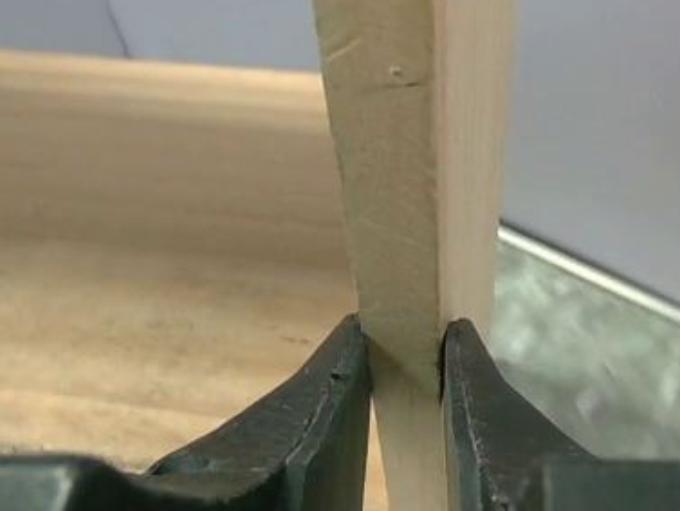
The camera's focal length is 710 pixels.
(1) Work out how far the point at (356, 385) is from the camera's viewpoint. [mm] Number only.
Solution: 115
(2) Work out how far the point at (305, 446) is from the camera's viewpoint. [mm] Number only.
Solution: 83
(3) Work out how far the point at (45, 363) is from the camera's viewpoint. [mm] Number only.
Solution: 218
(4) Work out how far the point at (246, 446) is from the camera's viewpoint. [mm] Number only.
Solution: 83
